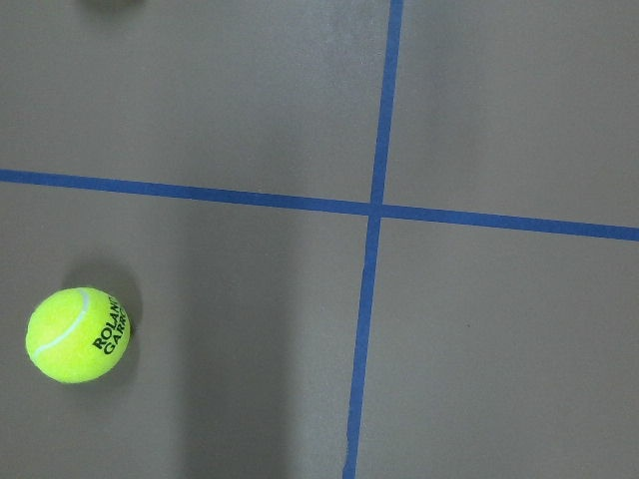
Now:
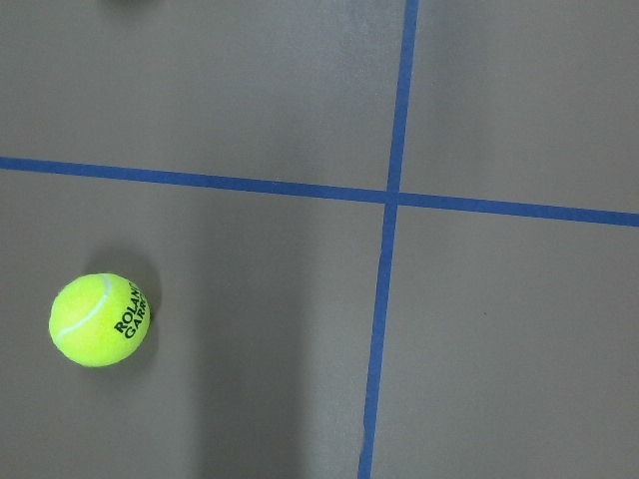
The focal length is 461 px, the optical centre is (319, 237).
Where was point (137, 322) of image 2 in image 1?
[116, 338]
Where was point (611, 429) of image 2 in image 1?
[592, 440]
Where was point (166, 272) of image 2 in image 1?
[147, 285]
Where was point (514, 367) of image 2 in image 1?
[497, 379]
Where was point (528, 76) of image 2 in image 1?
[511, 89]
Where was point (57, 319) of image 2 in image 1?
[34, 336]
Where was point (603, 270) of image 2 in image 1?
[584, 283]
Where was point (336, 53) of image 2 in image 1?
[320, 64]
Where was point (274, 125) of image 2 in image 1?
[256, 136]
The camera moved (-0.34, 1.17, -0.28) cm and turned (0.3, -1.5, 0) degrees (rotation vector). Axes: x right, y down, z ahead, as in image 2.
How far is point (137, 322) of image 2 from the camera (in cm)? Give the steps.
Same point in image 1: (116, 338)
Lens distortion: small
Without the rotation = (116, 338) rotated by (-0.3, 1.5, 0) degrees = (130, 339)
Parallax in y = 339 - 322 = 17 px
Pixels from centre = 339 - 237 = 102 px
Depth = (focal length * move down - pixels from centre * move ahead) / parallax = (461 * 1.17 - 102 * (-0.28)) / 17 = (539.37 - (-28.56)) / 17 = 567.93 / 17 = 33.4 cm
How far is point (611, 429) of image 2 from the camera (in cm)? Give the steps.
Same point in image 1: (592, 440)
Lens distortion: small
Without the rotation = (592, 440) rotated by (-0.3, 1.5, 0) degrees = (609, 446)
Parallax in y = 446 - 429 = 17 px
Pixels from centre = 446 - 237 = 209 px
Depth = (focal length * move down - pixels from centre * move ahead) / parallax = (461 * 1.17 - 209 * (-0.28)) / 17 = (539.37 - (-58.52)) / 17 = 597.89 / 17 = 35.2 cm
